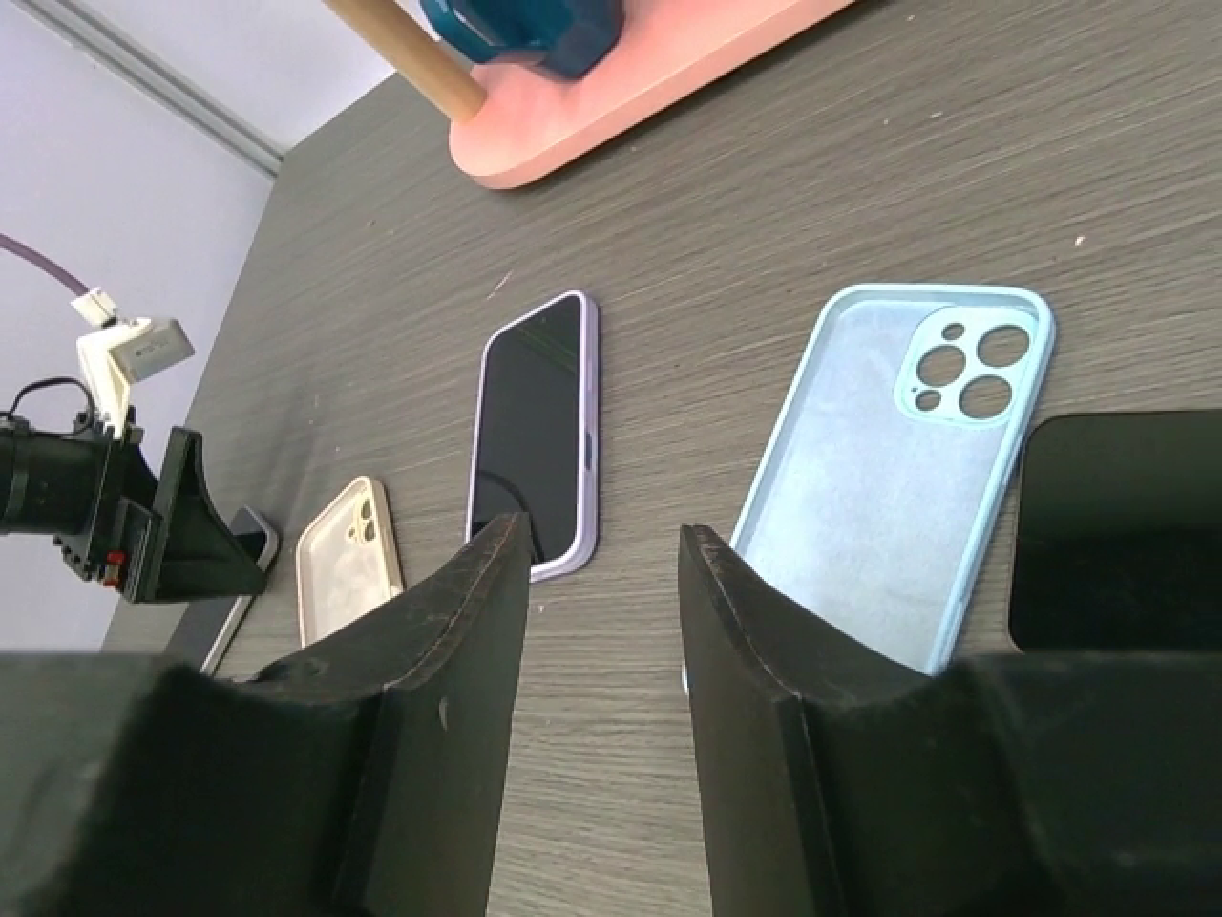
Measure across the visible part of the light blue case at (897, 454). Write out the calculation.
True span ≈ 8.2 cm
Endpoints: (781, 415), (1003, 491)
Span in the image = √((1003 − 781)² + (491 − 415)²) = 235 px
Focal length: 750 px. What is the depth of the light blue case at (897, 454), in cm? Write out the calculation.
Distance from the camera = focal length × true span ÷ span in the image = 750 × 8.2 ÷ 235 = 26.2 cm
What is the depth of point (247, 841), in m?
0.04
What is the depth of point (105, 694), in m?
0.03
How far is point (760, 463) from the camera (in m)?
0.28
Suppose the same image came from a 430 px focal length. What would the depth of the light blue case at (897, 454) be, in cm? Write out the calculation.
Distance from the camera = focal length × true span ÷ span in the image = 430 × 8.2 ÷ 235 = 15.0 cm
